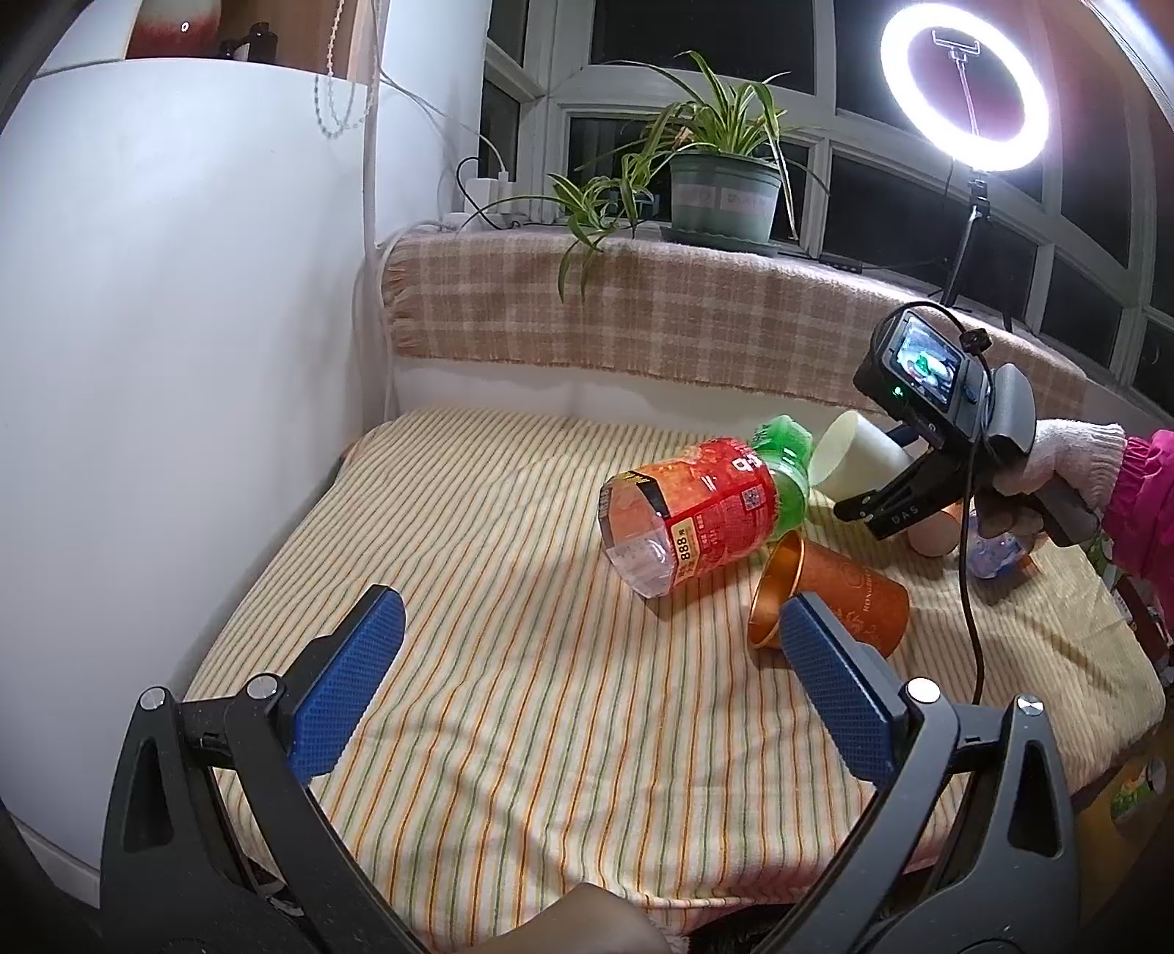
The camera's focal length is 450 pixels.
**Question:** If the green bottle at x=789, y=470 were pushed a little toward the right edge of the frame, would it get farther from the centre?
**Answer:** yes

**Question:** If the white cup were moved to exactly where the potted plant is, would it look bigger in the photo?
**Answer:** no

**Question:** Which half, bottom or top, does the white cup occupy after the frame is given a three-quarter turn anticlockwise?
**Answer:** bottom

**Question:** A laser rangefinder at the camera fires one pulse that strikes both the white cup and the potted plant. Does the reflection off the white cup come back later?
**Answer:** no

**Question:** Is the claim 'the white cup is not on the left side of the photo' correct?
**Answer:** yes

